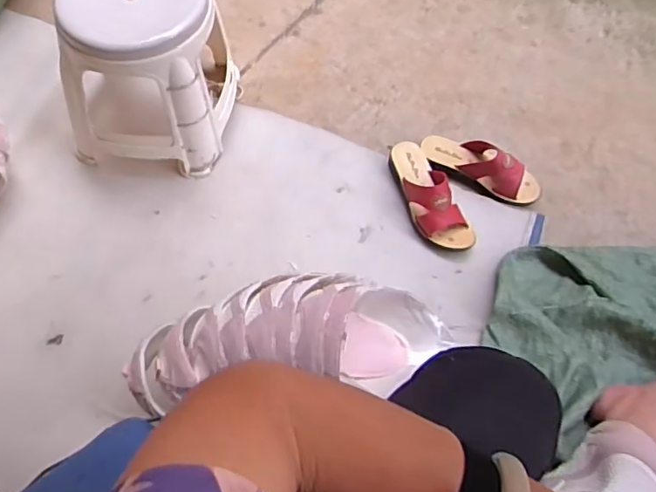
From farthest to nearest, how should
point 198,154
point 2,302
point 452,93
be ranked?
point 452,93, point 198,154, point 2,302

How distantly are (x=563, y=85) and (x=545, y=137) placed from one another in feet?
0.638

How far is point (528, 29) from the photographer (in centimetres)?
136.7

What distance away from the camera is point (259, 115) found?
1129mm

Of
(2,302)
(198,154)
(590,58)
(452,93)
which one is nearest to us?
(2,302)

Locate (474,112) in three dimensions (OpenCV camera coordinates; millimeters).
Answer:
(316, -297, 1235)

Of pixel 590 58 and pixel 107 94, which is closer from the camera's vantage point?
pixel 107 94

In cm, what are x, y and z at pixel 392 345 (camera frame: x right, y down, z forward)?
(8.1, 12.7, 75.5)

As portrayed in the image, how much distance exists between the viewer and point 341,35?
4.152ft

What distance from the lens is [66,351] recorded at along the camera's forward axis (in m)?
0.889

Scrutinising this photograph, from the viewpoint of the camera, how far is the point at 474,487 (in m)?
0.315

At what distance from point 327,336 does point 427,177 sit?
0.522m

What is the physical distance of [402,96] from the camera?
1.210 meters

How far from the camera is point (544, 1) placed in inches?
55.72

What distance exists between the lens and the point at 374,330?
2.441 feet

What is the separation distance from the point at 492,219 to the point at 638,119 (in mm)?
494

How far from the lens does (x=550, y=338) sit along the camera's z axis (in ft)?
3.258

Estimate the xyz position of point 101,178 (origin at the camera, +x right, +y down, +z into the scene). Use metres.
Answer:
(-0.439, -0.131, 1.013)

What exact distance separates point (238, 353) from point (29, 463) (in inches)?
17.10

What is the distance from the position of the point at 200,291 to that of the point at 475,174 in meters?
0.579

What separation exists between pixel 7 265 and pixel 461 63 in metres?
1.039

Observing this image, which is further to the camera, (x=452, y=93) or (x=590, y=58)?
(x=590, y=58)

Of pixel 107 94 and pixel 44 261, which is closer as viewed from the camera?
pixel 44 261
